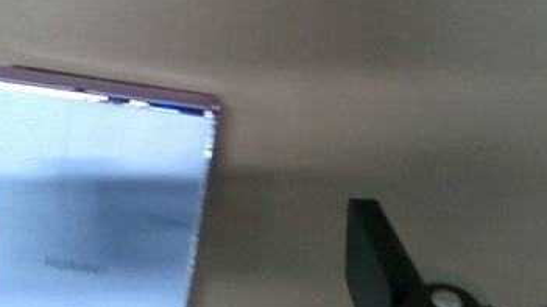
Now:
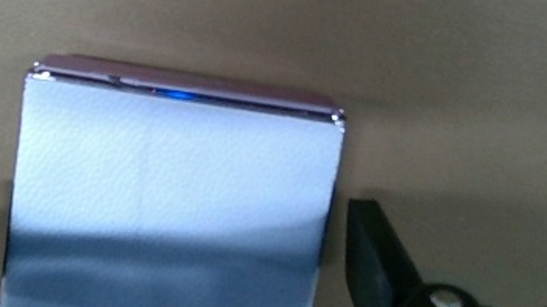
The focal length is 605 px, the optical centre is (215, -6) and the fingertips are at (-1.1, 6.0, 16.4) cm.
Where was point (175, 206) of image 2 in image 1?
[89, 179]
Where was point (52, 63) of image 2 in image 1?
out of view
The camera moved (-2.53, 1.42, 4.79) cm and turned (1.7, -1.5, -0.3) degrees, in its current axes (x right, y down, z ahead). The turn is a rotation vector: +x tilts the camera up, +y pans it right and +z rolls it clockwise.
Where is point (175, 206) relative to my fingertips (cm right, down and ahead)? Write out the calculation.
Match in image 1: (89, 179)
Lens distortion: small
With the camera's turn undone = (89, 179) rotated by (-1.7, 1.5, 0.3) degrees = (103, 197)
Disparity in x = 103 − 175 = -72 px
Pixels from centre = 103 − 215 = -112 px
Depth = (focal length × move right − pixels from centre × move ahead) / disparity = (605 × (-2.53) − (-112) × 4.79) / (-72) = (-1530.65 − (-536.48)) / (-72) = -994.17 / (-72) = 13.8 cm
Right of the camera = (x − centre x) × depth / focal length = (175 − 215) × 13.8 / 605 = -0.9 cm
Down from the camera = (y − centre y) × depth / focal length = (206 − (-6)) × 13.8 / 605 = 4.8 cm
Offset = (right, down, depth) − fingertips = (-0.9, 4.8, 13.8) − (-1.1, 6.0, 16.4) = (0.2, -1.2, -2.6) cm
Between the fingers? maybe
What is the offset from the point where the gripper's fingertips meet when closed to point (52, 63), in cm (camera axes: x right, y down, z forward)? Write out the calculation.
Match in image 1: out of view, so can't triangulate
Estimated depth ≈ 14.5 cm
Right of the camera = (x − centre x) × depth / focal length = (52 − 215) × 14.5 / 605 = -3.9 cm
Down from the camera = (y − centre y) × depth / focal length = (63 − (-6)) × 14.5 / 605 = 1.7 cm
Offset = (right, down, depth) − fingertips = (-3.9, 1.7, 14.5) − (-1.1, 6.0, 16.4) = (-2.8, -4.3, -1.9) cm
Between the fingers? no
